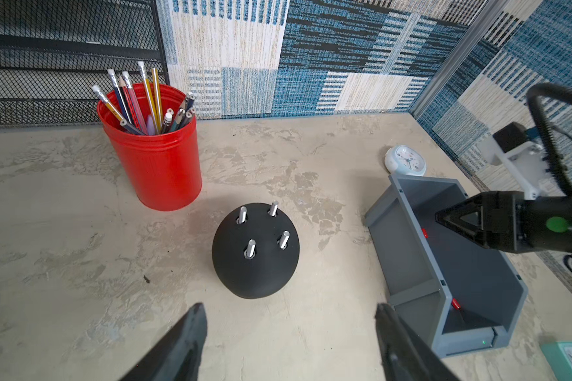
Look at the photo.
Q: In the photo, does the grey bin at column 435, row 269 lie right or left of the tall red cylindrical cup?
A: Right.
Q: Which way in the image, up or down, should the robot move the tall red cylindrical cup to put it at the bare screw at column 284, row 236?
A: Down.
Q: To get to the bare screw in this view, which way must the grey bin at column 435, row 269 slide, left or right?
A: Left.
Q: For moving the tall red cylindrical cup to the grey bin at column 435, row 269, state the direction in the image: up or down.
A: Down.
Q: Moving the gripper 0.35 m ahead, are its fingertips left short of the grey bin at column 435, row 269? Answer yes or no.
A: No.
